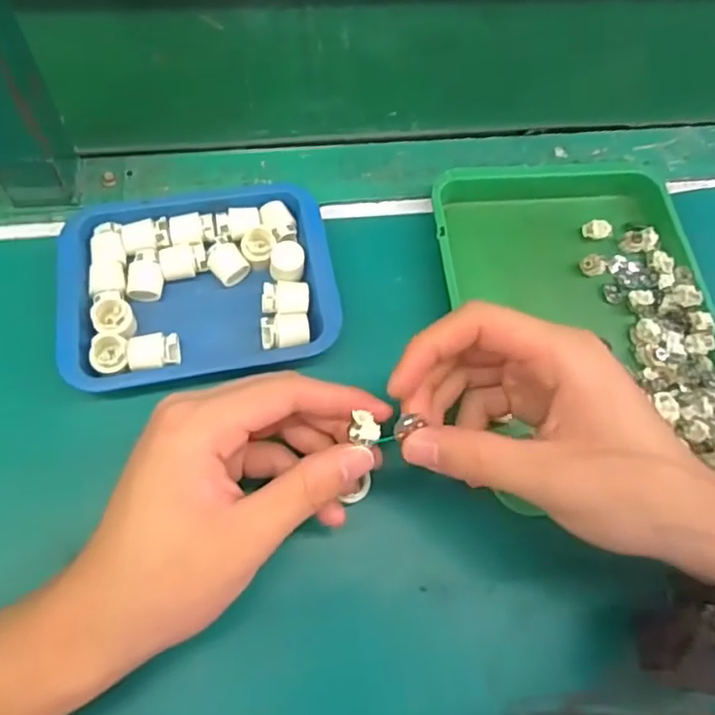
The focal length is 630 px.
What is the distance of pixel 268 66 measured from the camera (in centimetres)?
46.2

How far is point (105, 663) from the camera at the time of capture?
0.26 metres

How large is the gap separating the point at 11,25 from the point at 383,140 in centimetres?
25.0

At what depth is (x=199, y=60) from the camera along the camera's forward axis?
450 millimetres

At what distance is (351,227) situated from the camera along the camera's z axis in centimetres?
41.2

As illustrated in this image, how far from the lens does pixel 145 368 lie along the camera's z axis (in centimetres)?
35.9

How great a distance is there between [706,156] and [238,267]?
0.36 m

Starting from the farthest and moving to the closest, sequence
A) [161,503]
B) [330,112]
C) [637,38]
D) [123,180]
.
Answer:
[637,38] → [330,112] → [123,180] → [161,503]

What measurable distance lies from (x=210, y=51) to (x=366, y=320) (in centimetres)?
24.9

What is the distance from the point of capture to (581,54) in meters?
0.50

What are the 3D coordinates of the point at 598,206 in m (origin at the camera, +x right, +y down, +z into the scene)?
(0.164, -0.106, 0.422)

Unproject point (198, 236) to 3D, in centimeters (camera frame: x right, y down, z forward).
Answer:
(-9.9, -7.8, 38.3)

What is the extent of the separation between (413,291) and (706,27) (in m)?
0.36

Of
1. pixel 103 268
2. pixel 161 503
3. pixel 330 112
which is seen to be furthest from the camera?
pixel 330 112

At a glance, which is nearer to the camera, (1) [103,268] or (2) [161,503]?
(2) [161,503]

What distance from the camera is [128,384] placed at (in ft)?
1.18

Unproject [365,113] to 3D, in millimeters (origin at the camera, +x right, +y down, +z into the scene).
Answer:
(5, -187, 454)

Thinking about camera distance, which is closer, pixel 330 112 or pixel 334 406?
pixel 334 406

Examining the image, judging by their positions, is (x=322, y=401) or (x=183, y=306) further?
(x=183, y=306)

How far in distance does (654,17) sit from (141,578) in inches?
21.89

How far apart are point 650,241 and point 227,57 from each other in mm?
337

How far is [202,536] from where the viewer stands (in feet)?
0.86

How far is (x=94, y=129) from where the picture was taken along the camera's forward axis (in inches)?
15.78
